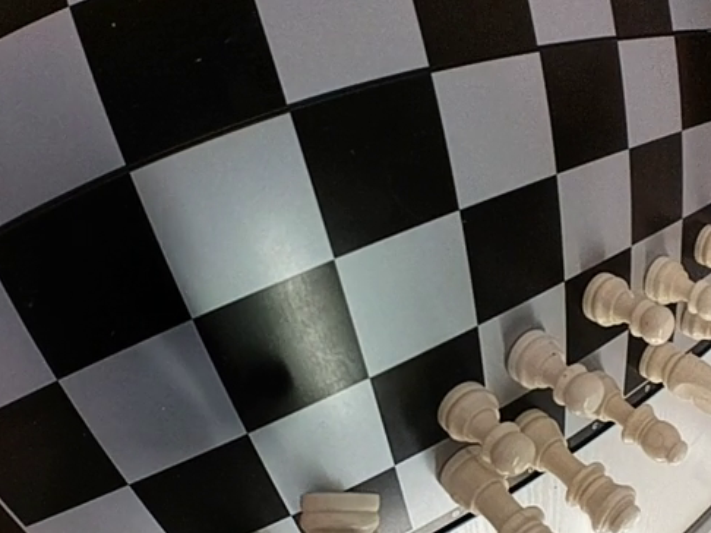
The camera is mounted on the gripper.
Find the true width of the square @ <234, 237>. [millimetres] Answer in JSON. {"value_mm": 31}
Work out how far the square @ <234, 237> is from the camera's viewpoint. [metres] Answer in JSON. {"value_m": 0.094}
